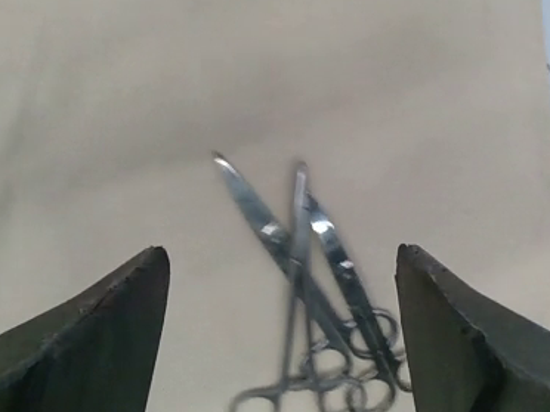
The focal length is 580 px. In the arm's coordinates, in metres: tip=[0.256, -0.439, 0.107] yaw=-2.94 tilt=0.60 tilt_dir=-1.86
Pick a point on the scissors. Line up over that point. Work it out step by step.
Scissors: at (308, 380)
Spot straight below the gripper: (222, 154)
Offset right in the image ≈ 0.037 m
Offset up in the image ≈ -0.118 m
Image right, in the arm's axes = (cos(yaw), sin(yaw)) = (cos(-2.94), sin(-2.94)) = (-0.980, -0.200)
Image up, in the arm's axes = (-sin(yaw), cos(yaw)) = (0.200, -0.980)
Move = offset right * image right + offset up * image up = 0.037 * (-0.980, -0.200) + (-0.118) * (0.200, -0.980) = (-0.060, 0.108) m
New position = tip + move = (0.256, -0.439) + (-0.060, 0.108) = (0.196, -0.331) m
Distance to move = sqrt((-0.060)^2 + 0.108^2) = 0.124 m
Lined up before the move (within 0.02 m)? 0.124 >= 0.02, so no
